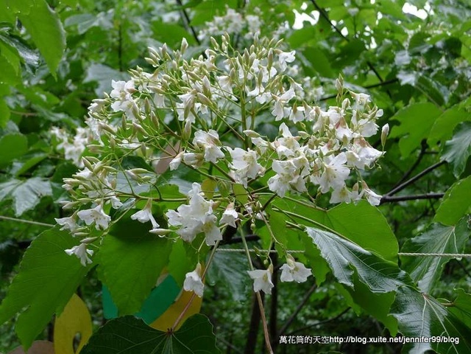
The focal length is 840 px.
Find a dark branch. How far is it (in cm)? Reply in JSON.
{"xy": [411, 198], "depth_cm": 104.9}
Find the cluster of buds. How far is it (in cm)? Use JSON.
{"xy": [218, 145], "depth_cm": 73.5}
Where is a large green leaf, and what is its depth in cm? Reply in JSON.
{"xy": [350, 223], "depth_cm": 82.0}
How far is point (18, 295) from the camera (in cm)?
79.4
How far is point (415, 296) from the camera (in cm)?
75.6
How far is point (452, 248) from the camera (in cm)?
87.5
